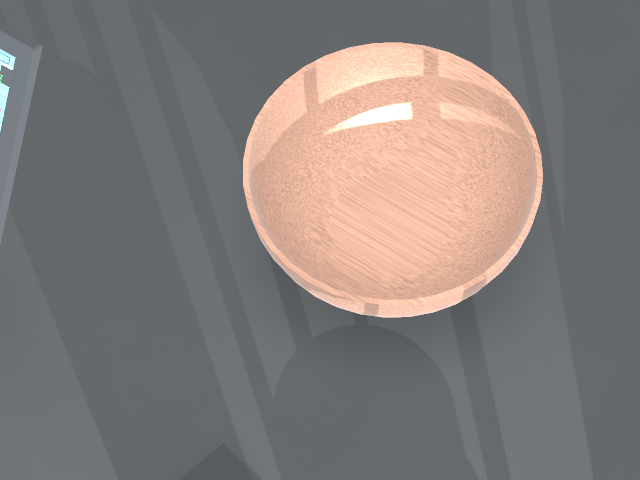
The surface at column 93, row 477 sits 113 centimetres from the camera.
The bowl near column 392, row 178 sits 120 centimetres from the camera.
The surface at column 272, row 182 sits 117 centimetres from the camera.
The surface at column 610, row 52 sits 124 centimetres from the camera.
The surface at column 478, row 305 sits 117 centimetres from the camera.
